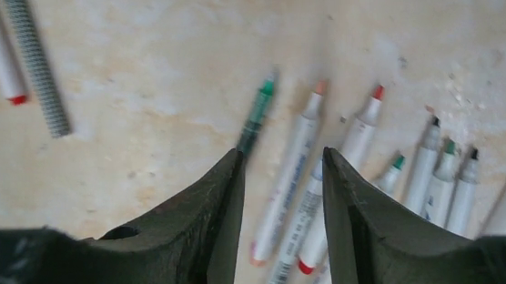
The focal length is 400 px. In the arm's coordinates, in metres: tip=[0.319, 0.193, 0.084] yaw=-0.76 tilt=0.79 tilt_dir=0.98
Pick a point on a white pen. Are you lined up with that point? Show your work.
White pen: at (306, 126)
Going straight down, the gripper lands at: (305, 129)
Offset right in the image ≈ 0.000 m
Offset up in the image ≈ 0.001 m
Image right, in the arm's axes = (cos(yaw), sin(yaw)) = (cos(-0.76), sin(-0.76)) = (0.725, -0.689)
Image up, in the arm's axes = (-sin(yaw), cos(yaw)) = (0.689, 0.725)
Move = offset right * image right + offset up * image up = 0.000 * (0.725, -0.689) + 0.001 * (0.689, 0.725) = (0.001, 0.001) m
Goal = tip + move = (0.319, 0.193) + (0.001, 0.001) = (0.320, 0.194) m
Length of the move = sqrt(0.001^2 + 0.001^2) = 0.001 m
Lined up (within 0.02 m)? 0.001 < 0.02, so yes
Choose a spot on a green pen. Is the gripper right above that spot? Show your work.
Green pen: at (252, 127)
Going straight down, the gripper lands at: (305, 129)
Offset right in the image ≈ -0.030 m
Offset up in the image ≈ 0.001 m
Image right, in the arm's axes = (cos(yaw), sin(yaw)) = (cos(-0.76), sin(-0.76)) = (0.725, -0.689)
Image up, in the arm's axes = (-sin(yaw), cos(yaw)) = (0.689, 0.725)
Move = offset right * image right + offset up * image up = -0.030 * (0.725, -0.689) + 0.001 * (0.689, 0.725) = (-0.021, 0.021) m
Goal = tip + move = (0.319, 0.193) + (-0.021, 0.021) = (0.298, 0.214) m
Length of the move = sqrt((-0.021)^2 + 0.021^2) = 0.030 m
Lined up (within 0.02 m)? 0.030 >= 0.02, so no
